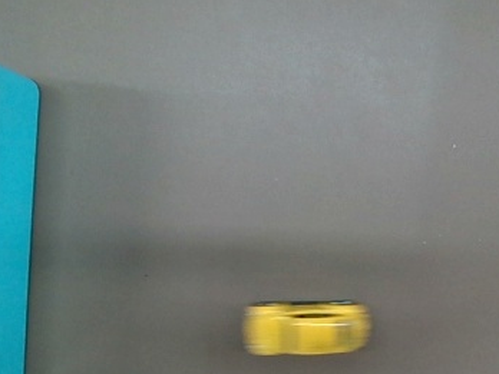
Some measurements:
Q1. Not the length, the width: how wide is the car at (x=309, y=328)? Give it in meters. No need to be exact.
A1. Around 0.05 meters.

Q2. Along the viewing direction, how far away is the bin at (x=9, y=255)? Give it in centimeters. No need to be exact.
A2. Around 45 centimeters.

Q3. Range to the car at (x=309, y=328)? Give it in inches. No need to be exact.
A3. Around 19 inches.

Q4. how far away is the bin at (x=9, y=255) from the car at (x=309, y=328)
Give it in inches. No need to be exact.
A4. Around 10 inches.

